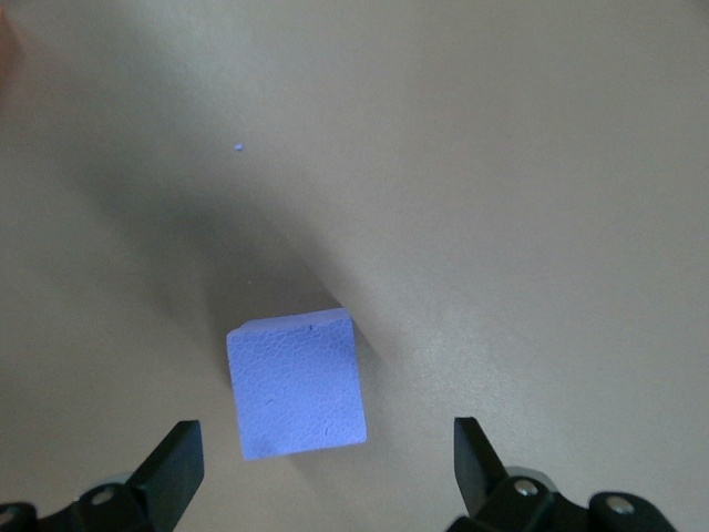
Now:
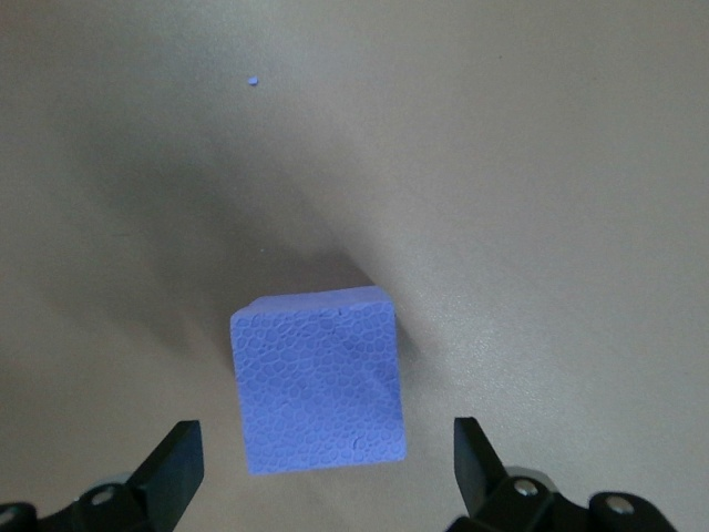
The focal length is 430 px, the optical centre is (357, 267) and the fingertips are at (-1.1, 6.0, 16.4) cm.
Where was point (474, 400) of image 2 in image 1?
[429, 399]
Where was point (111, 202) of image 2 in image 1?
[123, 247]
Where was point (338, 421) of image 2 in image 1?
[312, 413]
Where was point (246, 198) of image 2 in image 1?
[235, 241]
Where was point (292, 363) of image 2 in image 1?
[275, 369]
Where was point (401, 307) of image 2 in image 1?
[364, 324]
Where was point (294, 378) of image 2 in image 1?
[277, 381]
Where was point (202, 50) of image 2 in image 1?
[197, 124]
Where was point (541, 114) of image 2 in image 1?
[469, 165]
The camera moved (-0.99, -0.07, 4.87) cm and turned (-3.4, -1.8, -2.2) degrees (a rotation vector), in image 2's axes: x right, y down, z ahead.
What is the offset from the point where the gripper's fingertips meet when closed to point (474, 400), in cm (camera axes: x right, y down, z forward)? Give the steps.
Match in image 1: (429, 399)
Lens distortion: small
Without the rotation = (429, 399) rotated by (3.4, 1.8, 2.2) degrees = (437, 375)
Shift in x = 437 - 474 = -37 px
Pixels from centre = 437 - 357 = 80 px
Depth = (focal length × move right - pixels from centre × move ahead) / shift = (430 × (-0.99) - 80 × 4.87) / (-37) = (-425.7 - 389.6) / (-37) = -815.3 / (-37) = 22.0 cm
Right of the camera = (x - centre x) × depth / focal length = (474 - 357) × 22.0 / 430 = 6.0 cm
Down from the camera = (y - centre y) × depth / focal length = (400 - 267) × 22.0 / 430 = 6.8 cm
Offset = (right, down, depth) - fingertips = (6.0, 6.8, 22.0) - (-1.1, 6.0, 16.4) = (7.1, 0.8, 5.6) cm
If I closed now, would that point be between the fingertips? no
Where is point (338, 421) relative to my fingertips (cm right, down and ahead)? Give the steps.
Match in image 1: (312, 413)
Lens distortion: small
Without the rotation = (312, 413) rotated by (3.4, 1.8, 2.2) degrees = (321, 383)
Shift in y = 383 - 421 = -38 px
Pixels from centre = 383 - 267 = 116 px
Depth = (focal length × move down - pixels from centre × move ahead) / shift = (430 × (-0.07) - 116 × 4.87) / (-38) = (-30.1 - 564.92) / (-38) = -595.02 / (-38) = 15.7 cm
Right of the camera = (x - centre x) × depth / focal length = (338 - 357) × 15.7 / 430 = -0.7 cm
Down from the camera = (y - centre y) × depth / focal length = (421 - 267) × 15.7 / 430 = 5.6 cm
Offset = (right, down, depth) - fingertips = (-0.7, 5.6, 15.7) - (-1.1, 6.0, 16.4) = (0.4, -0.4, -0.7) cm
If I closed now, would that point be between the fingertips? yes
